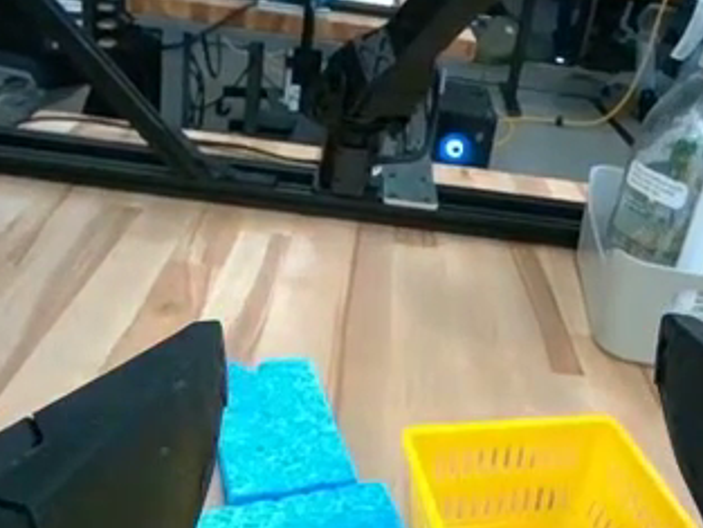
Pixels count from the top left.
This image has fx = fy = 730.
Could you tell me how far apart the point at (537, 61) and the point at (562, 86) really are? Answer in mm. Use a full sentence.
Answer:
distance from the point at (537, 61) to the point at (562, 86) is roughly 225 mm
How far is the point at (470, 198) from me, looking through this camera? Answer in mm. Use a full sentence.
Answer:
Relative to the camera, the point at (470, 198) sits at a depth of 704 mm.
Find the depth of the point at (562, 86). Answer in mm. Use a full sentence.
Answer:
The camera is separated from the point at (562, 86) by 4380 mm.
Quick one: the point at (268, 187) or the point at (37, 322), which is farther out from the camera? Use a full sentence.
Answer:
Between the point at (37, 322) and the point at (268, 187), the object deeper in the scene is the point at (268, 187).
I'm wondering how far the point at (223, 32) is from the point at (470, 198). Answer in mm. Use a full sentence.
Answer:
The 3D distance between the point at (470, 198) and the point at (223, 32) comes to 1130 mm.
